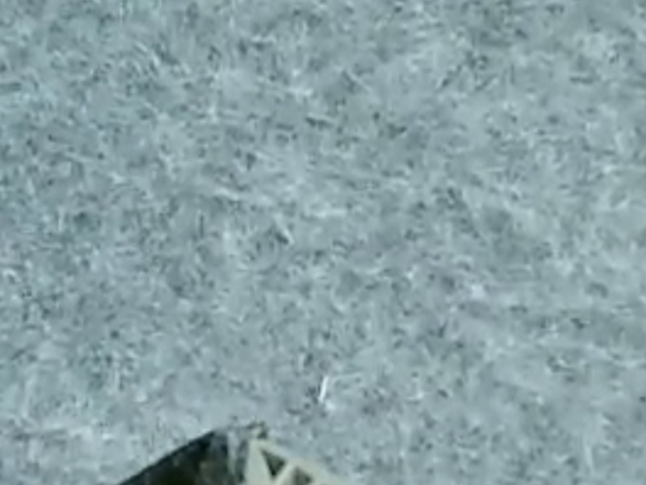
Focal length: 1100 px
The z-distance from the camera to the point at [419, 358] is 6 inches.
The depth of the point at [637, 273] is 6 inches.
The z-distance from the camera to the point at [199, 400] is 6 inches.
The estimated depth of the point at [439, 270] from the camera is 6 inches.
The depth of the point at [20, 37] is 6 inches.
